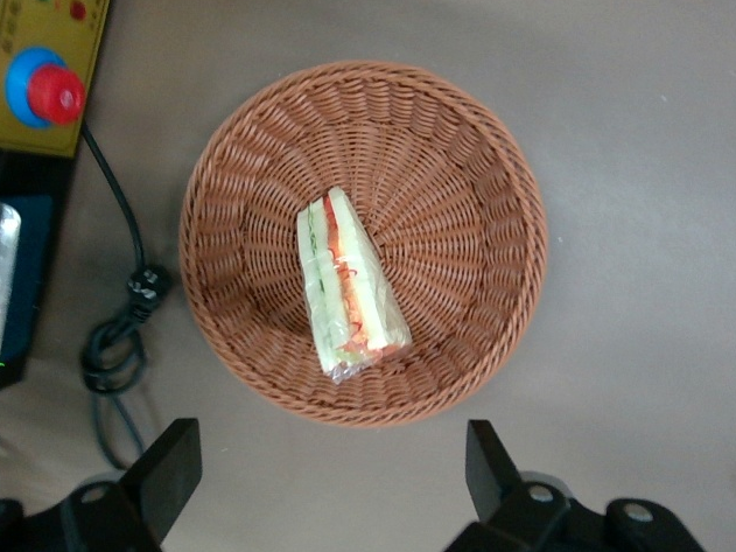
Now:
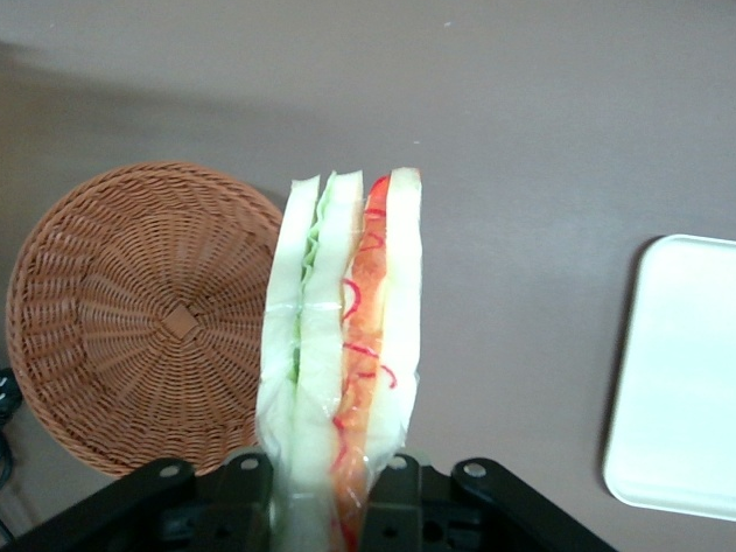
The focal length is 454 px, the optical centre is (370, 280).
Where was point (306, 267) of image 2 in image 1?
moved
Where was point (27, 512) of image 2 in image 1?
[151, 415]
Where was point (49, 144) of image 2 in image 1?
[241, 19]
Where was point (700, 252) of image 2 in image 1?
out of view
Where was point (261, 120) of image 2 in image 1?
[494, 37]
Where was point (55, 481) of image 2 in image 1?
[185, 389]
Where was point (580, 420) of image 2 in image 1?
out of view
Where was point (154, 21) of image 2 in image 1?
out of view
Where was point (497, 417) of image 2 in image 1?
[667, 411]
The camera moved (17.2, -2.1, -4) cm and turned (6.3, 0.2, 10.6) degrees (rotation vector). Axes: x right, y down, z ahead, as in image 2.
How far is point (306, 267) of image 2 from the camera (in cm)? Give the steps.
In image 1: it moved, so can't triangulate
Depth by eye ≈ 14.3 cm
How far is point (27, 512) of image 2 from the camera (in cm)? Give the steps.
In image 1: (151, 415)
Lens distortion: small
Without the rotation = (151, 415) rotated by (-6.3, -0.2, -10.6) degrees = (174, 512)
Disparity in x = 174 - 27 = 147 px
Pixels from centre = 174 - 370 = -196 px
Depth = (focal length × move right - pixels from centre × move ahead) / disparity = (454 × 17.2 - (-196) × (-4)) / 147 = (7808.8 - 784) / 147 = 7024.8 / 147 = 47.8 cm
